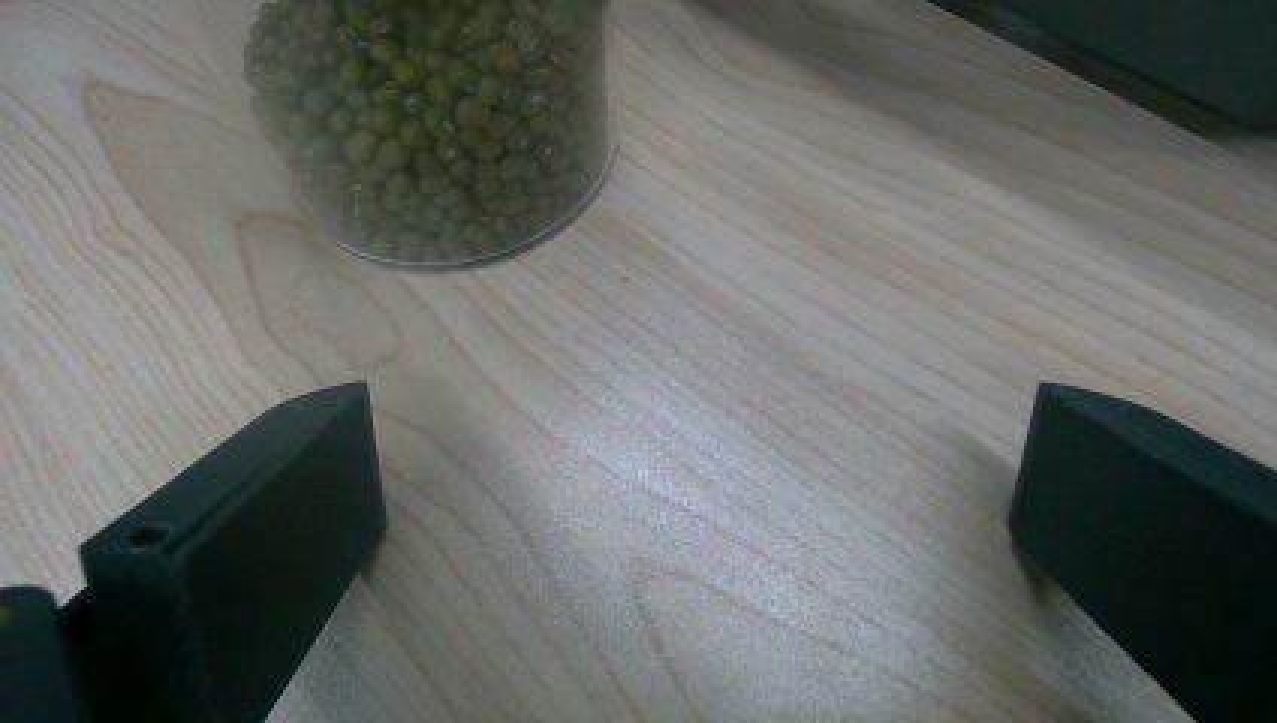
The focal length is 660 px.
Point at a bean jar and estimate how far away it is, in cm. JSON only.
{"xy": [432, 106], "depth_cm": 9.0}
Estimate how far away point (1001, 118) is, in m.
0.129
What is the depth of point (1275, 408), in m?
0.100
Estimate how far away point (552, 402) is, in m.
0.104
